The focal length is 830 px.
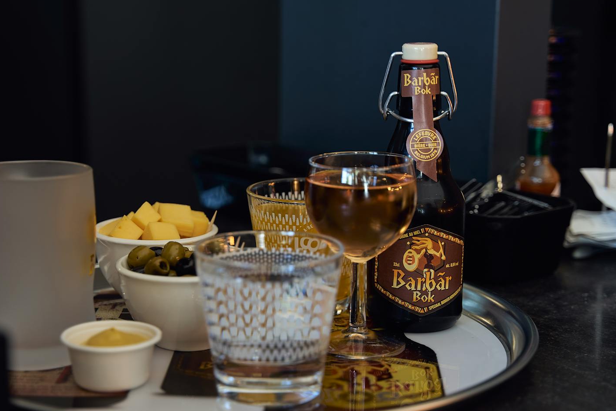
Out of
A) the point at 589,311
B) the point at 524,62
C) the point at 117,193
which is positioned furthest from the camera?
the point at 117,193

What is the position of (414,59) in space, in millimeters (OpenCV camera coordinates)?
(115, -158, 906)

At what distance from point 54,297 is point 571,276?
80 centimetres

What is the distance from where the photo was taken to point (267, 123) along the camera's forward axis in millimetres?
3569

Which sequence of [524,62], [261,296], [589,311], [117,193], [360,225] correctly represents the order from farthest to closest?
[117,193]
[524,62]
[589,311]
[360,225]
[261,296]

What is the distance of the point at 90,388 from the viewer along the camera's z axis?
72cm

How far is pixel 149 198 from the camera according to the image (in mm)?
3207

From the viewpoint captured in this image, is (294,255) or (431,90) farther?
(431,90)

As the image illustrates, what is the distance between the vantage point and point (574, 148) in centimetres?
336

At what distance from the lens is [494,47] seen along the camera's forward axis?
1.55m

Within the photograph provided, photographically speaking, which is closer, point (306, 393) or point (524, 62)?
point (306, 393)

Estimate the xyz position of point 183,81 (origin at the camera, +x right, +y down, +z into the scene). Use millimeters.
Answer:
(-490, -486, 3240)

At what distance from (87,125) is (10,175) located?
222cm

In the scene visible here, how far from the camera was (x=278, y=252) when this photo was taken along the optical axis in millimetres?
732

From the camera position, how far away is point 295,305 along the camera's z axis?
672 mm

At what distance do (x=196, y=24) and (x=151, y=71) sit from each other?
0.27 metres

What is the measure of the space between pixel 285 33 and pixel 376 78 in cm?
37

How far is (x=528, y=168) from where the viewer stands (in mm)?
1534

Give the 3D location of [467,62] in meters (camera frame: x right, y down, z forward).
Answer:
(0.31, -0.27, 1.60)

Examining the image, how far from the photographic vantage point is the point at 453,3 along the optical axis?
1622 millimetres

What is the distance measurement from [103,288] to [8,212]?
344 millimetres

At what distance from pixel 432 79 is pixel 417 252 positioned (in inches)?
7.5

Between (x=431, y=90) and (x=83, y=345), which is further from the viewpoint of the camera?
(x=431, y=90)
